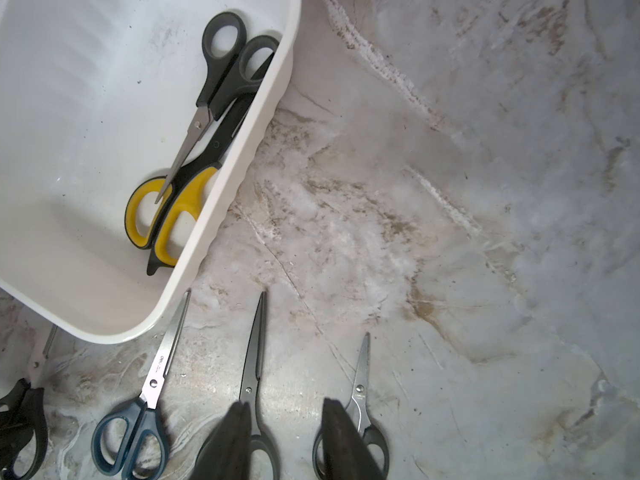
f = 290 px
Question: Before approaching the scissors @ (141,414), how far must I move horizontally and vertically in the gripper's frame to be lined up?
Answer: 0.126m to the left, 0.138m down

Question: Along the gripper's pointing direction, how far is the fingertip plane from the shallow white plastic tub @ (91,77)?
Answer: 0.193m

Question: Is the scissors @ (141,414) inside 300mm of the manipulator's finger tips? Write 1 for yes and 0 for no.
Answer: 1

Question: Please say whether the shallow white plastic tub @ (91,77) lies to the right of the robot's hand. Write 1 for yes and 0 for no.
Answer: 0

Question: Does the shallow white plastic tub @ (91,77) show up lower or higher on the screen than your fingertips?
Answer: higher

